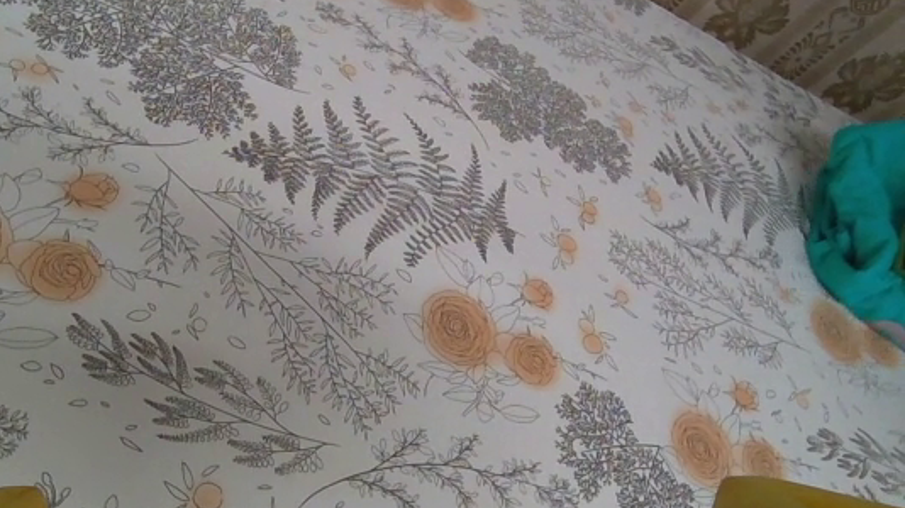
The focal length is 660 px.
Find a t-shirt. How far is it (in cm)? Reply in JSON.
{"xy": [865, 229], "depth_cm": 43.4}
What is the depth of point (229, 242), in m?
0.29
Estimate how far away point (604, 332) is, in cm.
35.1
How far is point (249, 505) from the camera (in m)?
0.24
